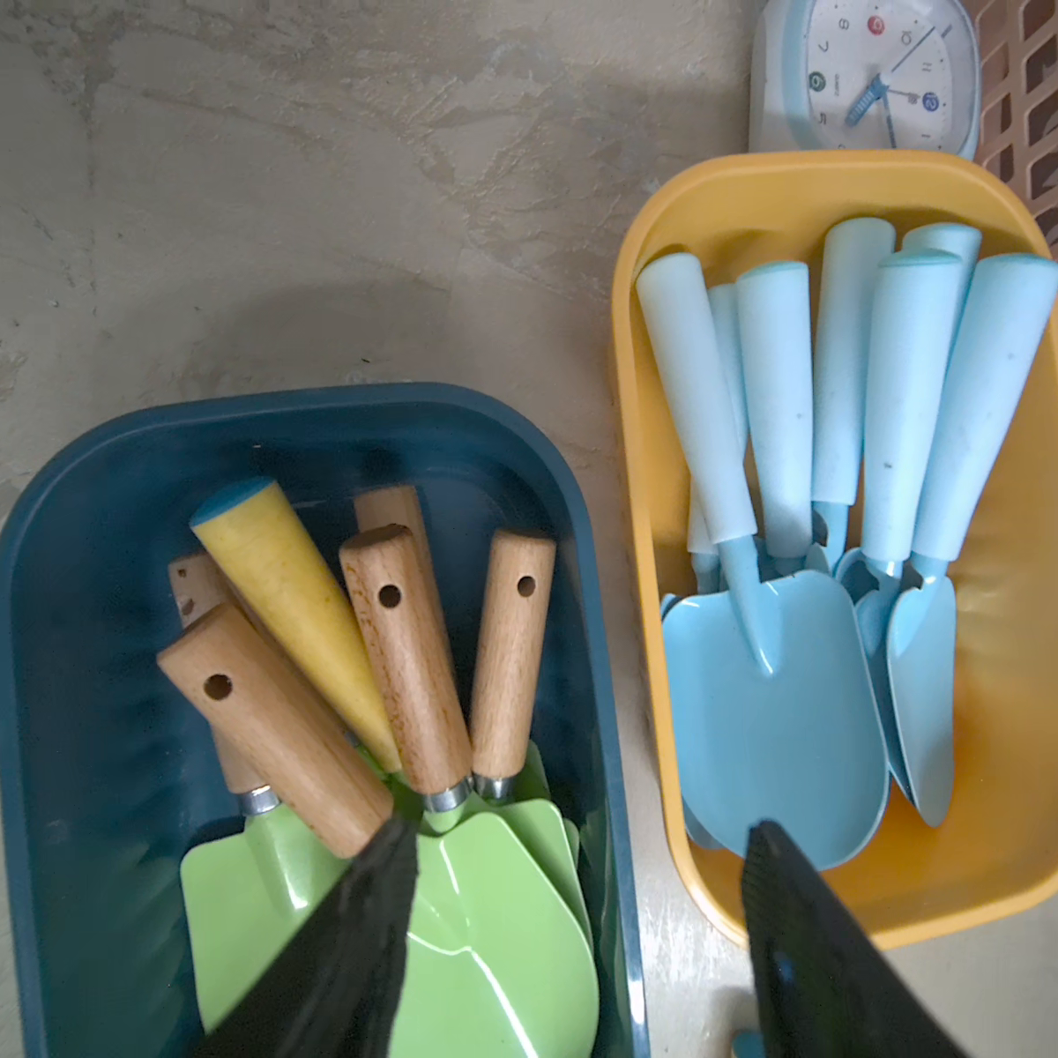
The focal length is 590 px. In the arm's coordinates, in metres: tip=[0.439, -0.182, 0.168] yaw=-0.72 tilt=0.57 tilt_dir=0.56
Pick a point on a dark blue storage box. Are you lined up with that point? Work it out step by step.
Dark blue storage box: at (113, 795)
Going straight down, the gripper lands at: (535, 701)
Error right in the image ≈ -0.130 m
Error up in the image ≈ -0.025 m
Image right, in the arm's axes = (cos(yaw), sin(yaw)) = (cos(-0.72), sin(-0.72)) = (0.752, -0.659)
Image up, in the arm's axes = (-sin(yaw), cos(yaw)) = (0.659, 0.752)
Move = error right · image right + error up · image up = -0.130 · (0.752, -0.659) + (-0.025) · (0.659, 0.752) = (-0.114, 0.067) m
Target = tip + move = (0.439, -0.182) + (-0.114, 0.067) = (0.325, -0.115) m
Length of the move = √((-0.114)² + 0.067²) = 0.132 m
Lined up (within 0.02 m)? 0.132 ≥ 0.02, so no
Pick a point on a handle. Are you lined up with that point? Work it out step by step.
Handle: at (230, 674)
Going straight down, the gripper lands at: (535, 701)
Error right in the image ≈ -0.083 m
Error up in the image ≈ 0.015 m
Image right, in the arm's axes = (cos(yaw), sin(yaw)) = (cos(-0.72), sin(-0.72)) = (0.752, -0.659)
Image up, in the arm's axes = (-sin(yaw), cos(yaw)) = (0.659, 0.752)
Move = error right · image right + error up · image up = -0.083 · (0.752, -0.659) + 0.015 · (0.659, 0.752) = (-0.053, 0.066) m
Target = tip + move = (0.439, -0.182) + (-0.053, 0.066) = (0.386, -0.116) m
Length of the move = √((-0.053)² + 0.066²) = 0.085 m
Lined up (within 0.02 m)? 0.085 ≥ 0.02, so no
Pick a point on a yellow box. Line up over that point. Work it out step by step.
Yellow box: at (748, 211)
Going straight down, the gripper lands at: (535, 701)
Error right in the image ≈ 0.070 m
Error up in the image ≈ 0.153 m
Image right, in the arm's axes = (cos(yaw), sin(yaw)) = (cos(-0.72), sin(-0.72)) = (0.752, -0.659)
Image up, in the arm's axes = (-sin(yaw), cos(yaw)) = (0.659, 0.752)
Move = error right · image right + error up · image up = 0.070 · (0.752, -0.659) + 0.153 · (0.659, 0.752) = (0.153, 0.069) m
Target = tip + move = (0.439, -0.182) + (0.153, 0.069) = (0.592, -0.113) m
Length of the move = √(0.153² + 0.069²) = 0.168 m
Lined up to begin with (within 0.02 m)? 0.168 ≥ 0.02, so no
